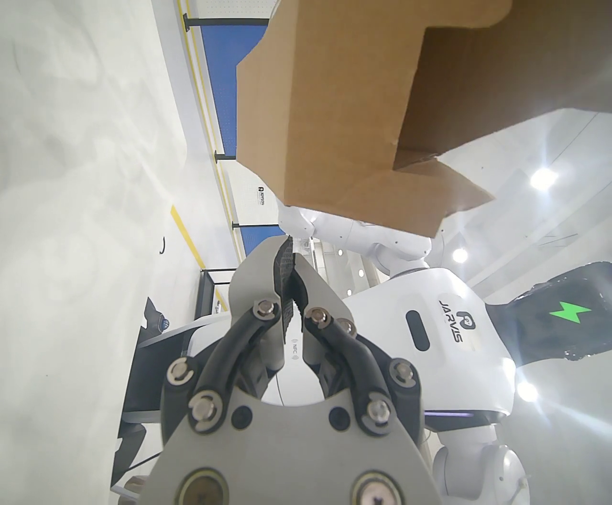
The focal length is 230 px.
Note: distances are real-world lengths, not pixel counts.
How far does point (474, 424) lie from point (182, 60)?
3115 mm

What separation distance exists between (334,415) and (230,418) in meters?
0.028

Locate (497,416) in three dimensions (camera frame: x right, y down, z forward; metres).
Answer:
(0.332, 0.260, 0.340)

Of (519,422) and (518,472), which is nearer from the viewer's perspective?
(518,472)

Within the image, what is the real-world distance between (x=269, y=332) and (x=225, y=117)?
10.926 feet

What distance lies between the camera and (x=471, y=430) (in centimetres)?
34.8

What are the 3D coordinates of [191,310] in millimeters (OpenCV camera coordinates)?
(-954, 507, 2143)

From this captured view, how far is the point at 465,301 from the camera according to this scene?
39.9 centimetres

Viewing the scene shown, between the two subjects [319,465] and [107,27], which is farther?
[107,27]

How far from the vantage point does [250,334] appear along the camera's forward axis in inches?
3.11

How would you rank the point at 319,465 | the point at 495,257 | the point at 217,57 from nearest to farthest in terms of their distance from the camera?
the point at 319,465, the point at 217,57, the point at 495,257

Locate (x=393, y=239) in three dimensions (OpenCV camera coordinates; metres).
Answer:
(0.247, -0.042, 0.555)

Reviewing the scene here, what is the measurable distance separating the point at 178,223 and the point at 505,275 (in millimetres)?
4686

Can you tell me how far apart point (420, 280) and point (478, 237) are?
4.489 metres

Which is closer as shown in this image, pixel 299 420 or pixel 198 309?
pixel 299 420

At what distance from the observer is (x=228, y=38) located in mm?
2143

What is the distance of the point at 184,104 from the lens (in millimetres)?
2125

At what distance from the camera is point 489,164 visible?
344.0 centimetres

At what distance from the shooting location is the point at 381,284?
49.2cm

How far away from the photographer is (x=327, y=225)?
56.5 centimetres

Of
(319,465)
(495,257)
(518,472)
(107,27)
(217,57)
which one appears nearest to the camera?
(319,465)

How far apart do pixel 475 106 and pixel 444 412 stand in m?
0.435

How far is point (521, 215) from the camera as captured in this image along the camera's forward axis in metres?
3.240
